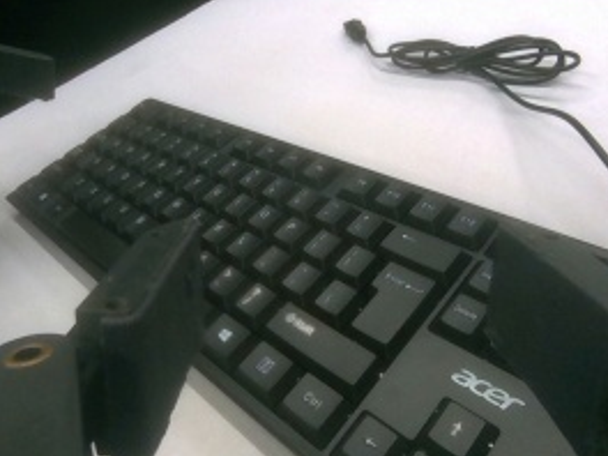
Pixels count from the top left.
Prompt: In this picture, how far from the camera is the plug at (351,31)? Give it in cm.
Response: 42.0

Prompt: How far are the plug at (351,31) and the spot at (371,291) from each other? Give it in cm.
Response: 29.2

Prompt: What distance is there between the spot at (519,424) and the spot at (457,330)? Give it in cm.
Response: 3.6

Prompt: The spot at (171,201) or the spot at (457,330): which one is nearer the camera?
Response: spot at (457,330)

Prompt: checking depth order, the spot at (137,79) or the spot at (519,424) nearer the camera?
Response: spot at (519,424)

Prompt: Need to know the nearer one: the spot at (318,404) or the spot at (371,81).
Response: spot at (318,404)

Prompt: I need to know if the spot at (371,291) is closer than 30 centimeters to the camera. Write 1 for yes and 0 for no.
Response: 1

